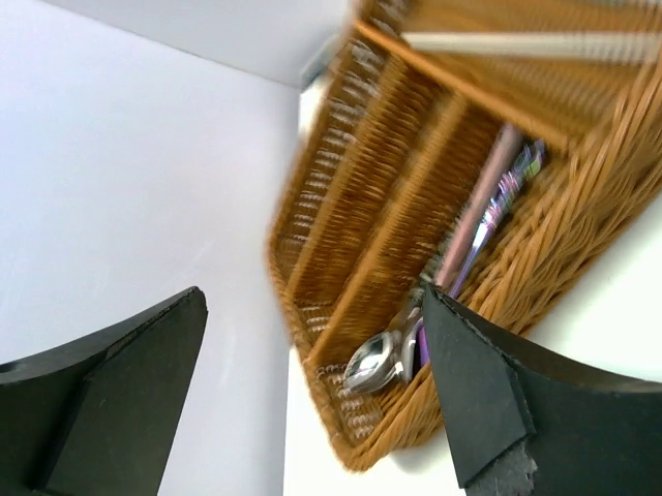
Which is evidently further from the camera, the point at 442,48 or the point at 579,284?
the point at 442,48

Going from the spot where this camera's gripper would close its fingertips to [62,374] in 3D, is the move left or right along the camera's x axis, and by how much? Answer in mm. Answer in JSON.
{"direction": "left", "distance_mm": 42}

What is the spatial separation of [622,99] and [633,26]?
84mm

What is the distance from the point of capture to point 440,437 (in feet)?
1.003

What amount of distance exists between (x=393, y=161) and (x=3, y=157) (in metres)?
0.427

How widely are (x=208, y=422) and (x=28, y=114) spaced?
42.7 cm

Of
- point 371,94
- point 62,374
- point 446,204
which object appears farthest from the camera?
point 371,94

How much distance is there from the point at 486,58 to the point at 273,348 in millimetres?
441

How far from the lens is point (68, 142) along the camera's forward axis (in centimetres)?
47.7

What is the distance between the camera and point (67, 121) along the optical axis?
1.573ft

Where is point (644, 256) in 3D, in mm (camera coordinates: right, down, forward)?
(161, 1, 205)

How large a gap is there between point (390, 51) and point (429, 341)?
0.263 meters

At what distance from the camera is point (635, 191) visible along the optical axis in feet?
0.638

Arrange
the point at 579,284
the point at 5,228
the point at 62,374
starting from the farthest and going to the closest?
the point at 5,228, the point at 579,284, the point at 62,374

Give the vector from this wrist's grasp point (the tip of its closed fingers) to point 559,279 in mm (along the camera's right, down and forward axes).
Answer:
(133, -2, 75)

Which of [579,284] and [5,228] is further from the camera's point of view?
[5,228]

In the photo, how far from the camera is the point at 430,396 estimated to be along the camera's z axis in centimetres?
24.4

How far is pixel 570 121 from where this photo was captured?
0.236m

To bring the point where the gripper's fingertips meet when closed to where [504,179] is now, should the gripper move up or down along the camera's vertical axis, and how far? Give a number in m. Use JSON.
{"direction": "up", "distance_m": 0.065}

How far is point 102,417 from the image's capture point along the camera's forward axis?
0.273 feet

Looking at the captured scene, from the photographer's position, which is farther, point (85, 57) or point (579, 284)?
point (85, 57)

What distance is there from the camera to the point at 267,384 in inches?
22.28

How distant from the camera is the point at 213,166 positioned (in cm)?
56.4

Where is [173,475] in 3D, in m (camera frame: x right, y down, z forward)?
(-0.195, 0.273, 0.493)

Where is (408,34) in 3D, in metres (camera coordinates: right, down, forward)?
(0.072, -0.206, 0.376)

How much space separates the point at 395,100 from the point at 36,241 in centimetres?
41.8

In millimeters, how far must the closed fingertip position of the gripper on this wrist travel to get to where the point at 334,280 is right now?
276
